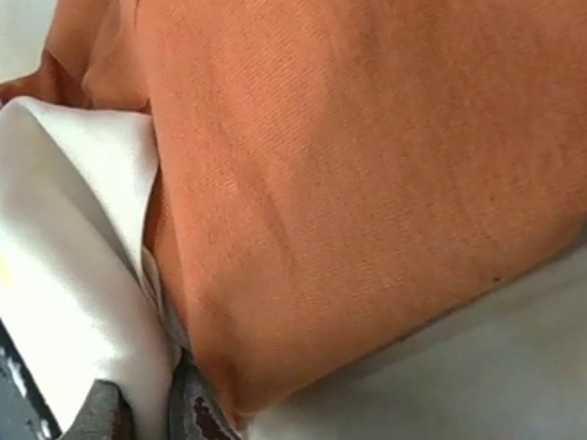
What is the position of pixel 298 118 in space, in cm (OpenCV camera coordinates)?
(0.0, -1.3, 10.0)

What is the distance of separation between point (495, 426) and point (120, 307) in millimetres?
64

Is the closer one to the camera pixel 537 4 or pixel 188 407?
pixel 537 4

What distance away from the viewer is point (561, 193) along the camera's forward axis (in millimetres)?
78

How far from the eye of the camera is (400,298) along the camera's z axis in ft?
0.314

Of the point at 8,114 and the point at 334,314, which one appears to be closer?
the point at 334,314

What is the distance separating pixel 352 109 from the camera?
93 mm

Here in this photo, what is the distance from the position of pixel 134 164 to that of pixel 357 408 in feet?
0.178

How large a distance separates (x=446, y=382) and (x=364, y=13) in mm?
49

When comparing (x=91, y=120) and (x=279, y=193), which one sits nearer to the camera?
(x=279, y=193)

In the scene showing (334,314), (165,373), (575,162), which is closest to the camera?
(575,162)

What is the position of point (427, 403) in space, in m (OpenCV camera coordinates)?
(0.018, 0.025, 0.109)

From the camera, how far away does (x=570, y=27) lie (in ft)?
0.244

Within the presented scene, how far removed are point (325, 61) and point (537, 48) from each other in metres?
0.026

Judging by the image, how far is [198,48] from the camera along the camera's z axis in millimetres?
114

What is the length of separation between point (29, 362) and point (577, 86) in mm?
220

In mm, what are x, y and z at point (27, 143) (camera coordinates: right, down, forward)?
(-49, -14, 138)

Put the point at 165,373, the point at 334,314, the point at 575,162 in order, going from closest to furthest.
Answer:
1. the point at 575,162
2. the point at 334,314
3. the point at 165,373

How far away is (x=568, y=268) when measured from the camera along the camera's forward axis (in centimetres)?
8.8

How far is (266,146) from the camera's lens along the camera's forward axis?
0.105 m

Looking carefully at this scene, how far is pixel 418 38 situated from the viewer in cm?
8.6

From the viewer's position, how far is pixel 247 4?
0.104 metres

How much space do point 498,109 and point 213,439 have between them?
55mm
